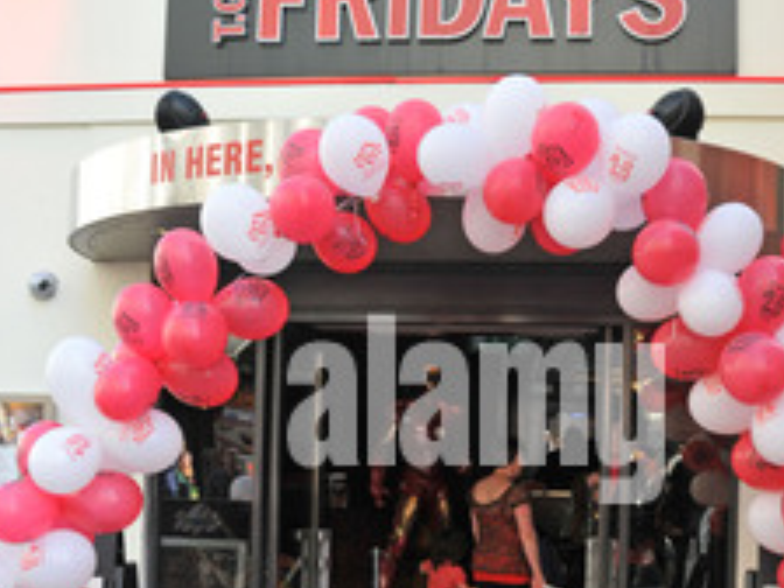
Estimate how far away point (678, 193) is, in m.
4.998
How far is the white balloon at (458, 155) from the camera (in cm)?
482.8
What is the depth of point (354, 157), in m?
4.859
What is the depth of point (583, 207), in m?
4.727
